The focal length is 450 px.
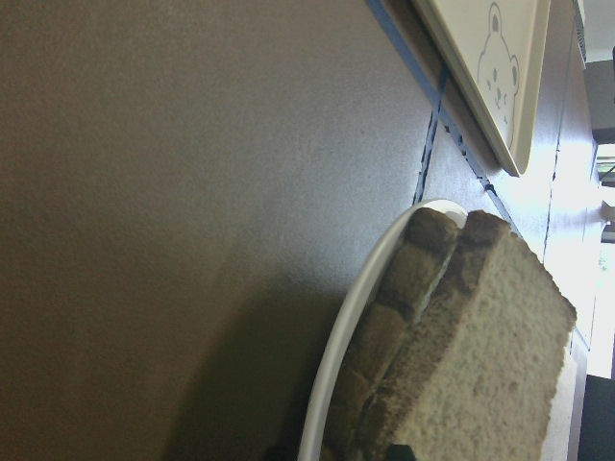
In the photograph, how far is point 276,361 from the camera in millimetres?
163

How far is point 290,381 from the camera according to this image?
17.1 cm

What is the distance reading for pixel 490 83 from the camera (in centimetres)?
34.4

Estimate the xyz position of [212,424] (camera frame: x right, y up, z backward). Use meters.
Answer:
(-0.030, -0.060, -0.140)

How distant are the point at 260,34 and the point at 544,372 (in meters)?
0.19

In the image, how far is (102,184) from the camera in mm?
108

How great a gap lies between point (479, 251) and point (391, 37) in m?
0.12

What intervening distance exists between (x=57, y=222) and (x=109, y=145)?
0.02 meters

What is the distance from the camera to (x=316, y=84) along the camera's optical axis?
172 mm

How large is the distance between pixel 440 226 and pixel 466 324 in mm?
37

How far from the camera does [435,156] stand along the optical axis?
27.0cm

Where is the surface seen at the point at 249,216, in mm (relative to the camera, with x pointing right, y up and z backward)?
(-19, 5, -148)

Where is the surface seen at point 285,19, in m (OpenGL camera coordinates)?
(-0.008, 0.075, -0.156)

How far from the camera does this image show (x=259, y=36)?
147mm

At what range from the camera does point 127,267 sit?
4.50 inches

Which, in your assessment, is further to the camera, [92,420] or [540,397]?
[540,397]

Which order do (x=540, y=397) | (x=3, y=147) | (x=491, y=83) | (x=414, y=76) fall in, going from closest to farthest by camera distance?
(x=3, y=147)
(x=540, y=397)
(x=414, y=76)
(x=491, y=83)

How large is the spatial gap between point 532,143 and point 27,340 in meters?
0.51

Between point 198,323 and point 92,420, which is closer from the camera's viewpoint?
point 92,420

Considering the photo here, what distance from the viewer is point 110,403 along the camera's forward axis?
0.370 ft

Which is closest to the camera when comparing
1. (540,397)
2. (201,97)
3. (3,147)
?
(3,147)

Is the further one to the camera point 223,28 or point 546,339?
point 546,339

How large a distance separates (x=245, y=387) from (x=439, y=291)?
77 millimetres
